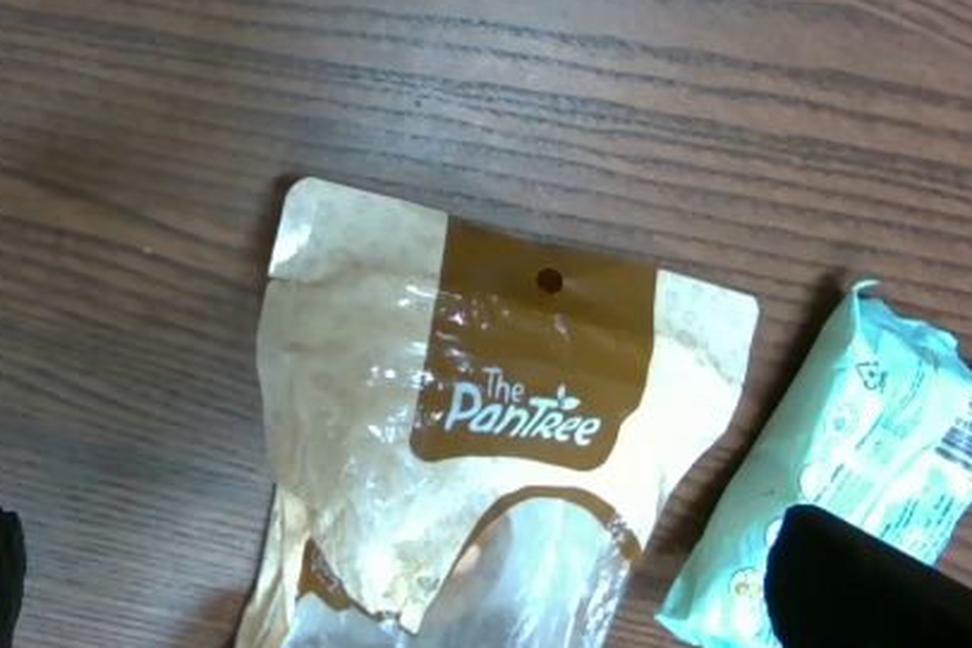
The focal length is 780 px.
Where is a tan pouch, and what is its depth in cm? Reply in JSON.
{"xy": [499, 371], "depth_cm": 20.6}
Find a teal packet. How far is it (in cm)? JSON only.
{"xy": [894, 431], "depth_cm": 23.5}
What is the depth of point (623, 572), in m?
0.246
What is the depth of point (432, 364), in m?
0.200
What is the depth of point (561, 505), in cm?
23.5
